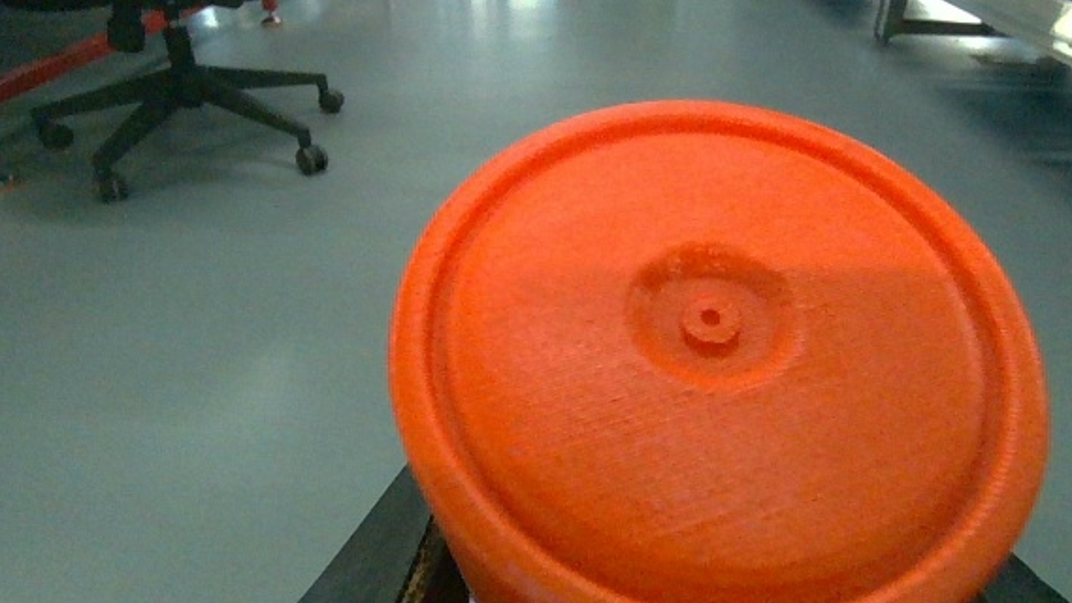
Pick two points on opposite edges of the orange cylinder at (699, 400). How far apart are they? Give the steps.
True size ~ 5.1 cm
Edges: (439, 529), (992, 257)
Size in pixels = sqrt((992 - 439)**2 + (529 - 257)**2) = 616 px
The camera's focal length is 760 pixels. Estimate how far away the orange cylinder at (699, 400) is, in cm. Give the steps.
Distance from the camera = focal length * true size / size in pixels = 760 * 5.1 / 616 = 6.3 cm
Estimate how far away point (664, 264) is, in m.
0.063
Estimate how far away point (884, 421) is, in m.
0.060
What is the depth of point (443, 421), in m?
0.059
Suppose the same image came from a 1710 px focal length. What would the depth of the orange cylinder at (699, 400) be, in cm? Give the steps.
Distance from the camera = focal length * true size / size in pixels = 1710 * 5.1 / 616 = 14.2 cm
